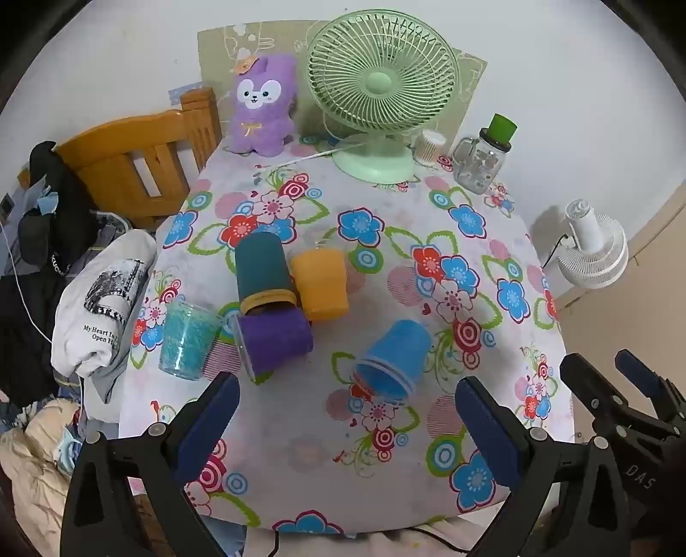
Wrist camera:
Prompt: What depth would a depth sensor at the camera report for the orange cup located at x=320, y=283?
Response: 0.291 m.

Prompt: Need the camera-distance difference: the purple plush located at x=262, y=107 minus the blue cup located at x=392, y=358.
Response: 0.128 m.

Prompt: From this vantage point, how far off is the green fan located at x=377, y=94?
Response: 0.275 m.

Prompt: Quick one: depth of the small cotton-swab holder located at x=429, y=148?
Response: 0.481 m.

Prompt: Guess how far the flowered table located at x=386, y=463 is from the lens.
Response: 0.261 m.

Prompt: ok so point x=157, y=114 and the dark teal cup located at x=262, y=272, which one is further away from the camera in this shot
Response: Point x=157, y=114.

